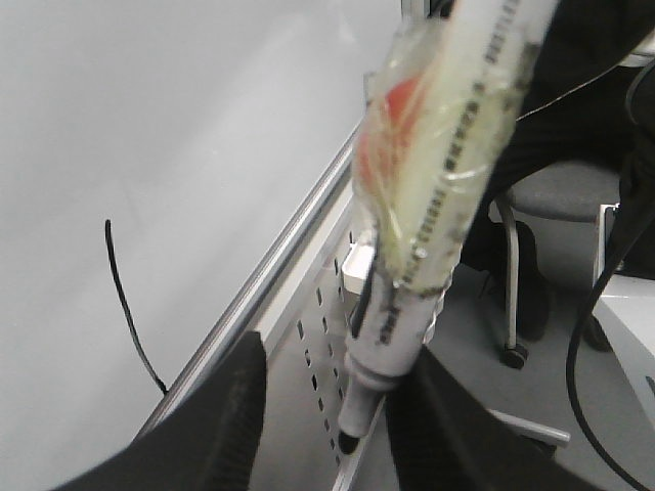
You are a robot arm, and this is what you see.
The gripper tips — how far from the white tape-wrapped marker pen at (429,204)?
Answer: roughly 5.3 cm
